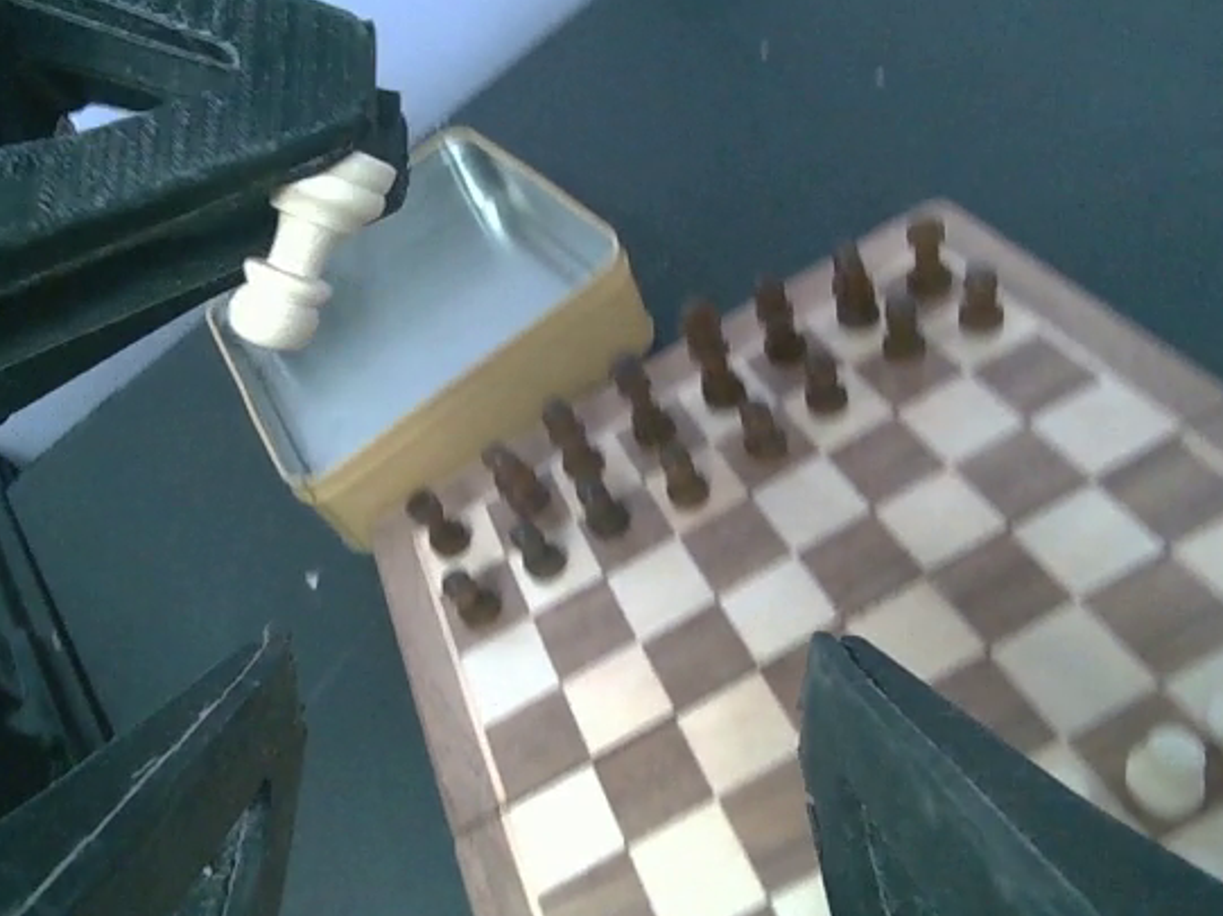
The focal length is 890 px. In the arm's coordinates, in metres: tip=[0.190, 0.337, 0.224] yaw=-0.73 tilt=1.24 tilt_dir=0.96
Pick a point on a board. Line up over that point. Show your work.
Board: at (1022, 510)
Where the gripper would land: below the image
Gap right in the image: about 0.095 m
Gap up in the image: about 0.125 m
Image right, in the arm's axes = (cos(yaw), sin(yaw)) = (cos(-0.73), sin(-0.73)) = (0.745, -0.667)
Image up, in the arm's axes = (-sin(yaw), cos(yaw)) = (0.667, 0.745)
Move = gap right * image right + gap up * image up = 0.095 * (0.745, -0.667) + 0.125 * (0.667, 0.745) = (0.154, 0.030) m
New position = tip + move = (0.190, 0.337) + (0.154, 0.030) = (0.344, 0.367) m
Length of the move = sqrt(0.154^2 + 0.030^2) = 0.157 m
Lined up already (within 0.02 m)? 0.157 >= 0.02, so no
